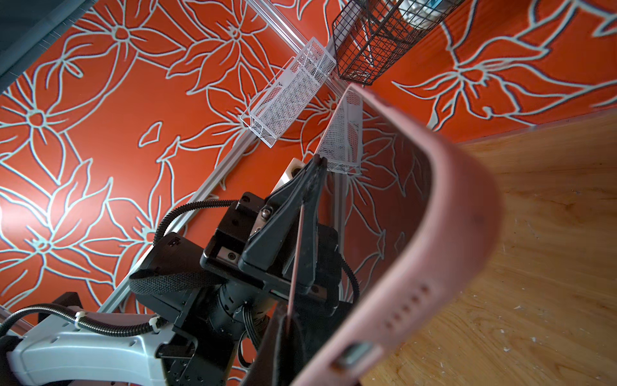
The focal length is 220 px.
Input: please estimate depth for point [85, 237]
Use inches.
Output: 22.4
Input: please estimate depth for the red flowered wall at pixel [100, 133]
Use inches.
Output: 22.7
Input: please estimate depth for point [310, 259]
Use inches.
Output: 5.8
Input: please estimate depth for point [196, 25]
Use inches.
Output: 24.9
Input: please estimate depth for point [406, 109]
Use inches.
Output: 24.0
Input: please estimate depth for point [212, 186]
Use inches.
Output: 24.3
